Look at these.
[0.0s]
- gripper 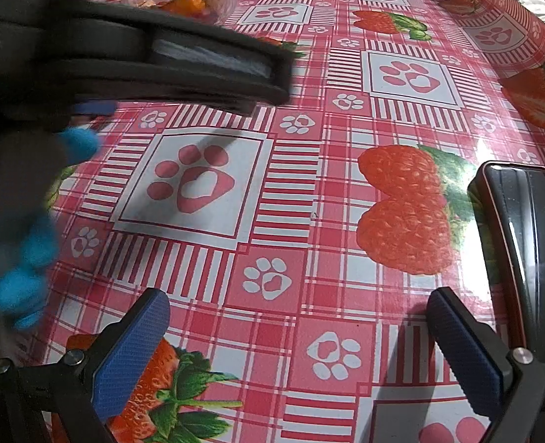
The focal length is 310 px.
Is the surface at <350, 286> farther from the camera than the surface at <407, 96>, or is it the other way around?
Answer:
the surface at <407, 96>
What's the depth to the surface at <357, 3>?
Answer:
295 millimeters
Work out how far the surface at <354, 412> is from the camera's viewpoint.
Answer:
89 millimeters
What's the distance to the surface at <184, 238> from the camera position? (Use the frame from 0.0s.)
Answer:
133 millimeters
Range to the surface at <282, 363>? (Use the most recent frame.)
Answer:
101 millimeters
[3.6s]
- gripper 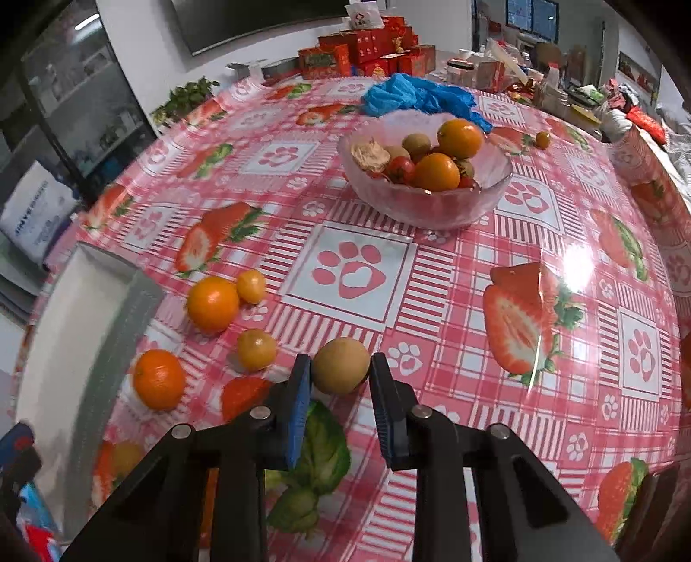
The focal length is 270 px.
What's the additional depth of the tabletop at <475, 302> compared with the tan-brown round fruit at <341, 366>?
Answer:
35 millimeters
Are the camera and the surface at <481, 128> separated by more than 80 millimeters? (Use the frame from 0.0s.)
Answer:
yes
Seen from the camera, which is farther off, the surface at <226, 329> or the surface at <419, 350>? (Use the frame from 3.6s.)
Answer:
the surface at <226, 329>
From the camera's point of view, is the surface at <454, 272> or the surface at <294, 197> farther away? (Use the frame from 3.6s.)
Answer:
the surface at <294, 197>
